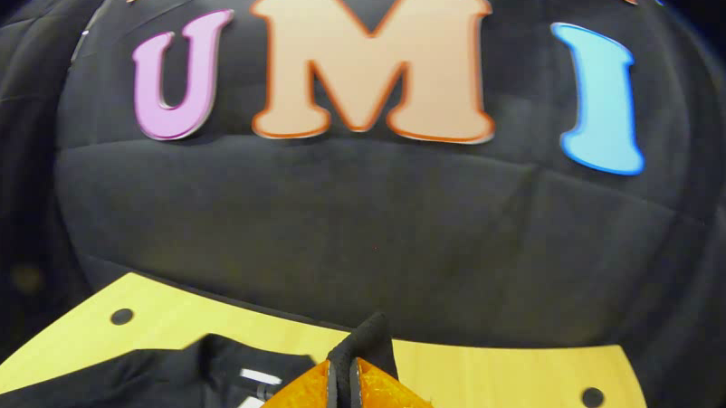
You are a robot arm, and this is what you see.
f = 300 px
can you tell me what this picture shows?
a wide-angle view of a yellow surface with dark fabric on it, an orange and black gripper at the bottom edge, and big colorful letters on a black backdrop behind.
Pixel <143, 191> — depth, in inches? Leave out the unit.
17.5
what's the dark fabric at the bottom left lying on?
it's lying on the yellow surface.
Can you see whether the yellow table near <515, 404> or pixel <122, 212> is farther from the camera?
pixel <122, 212>
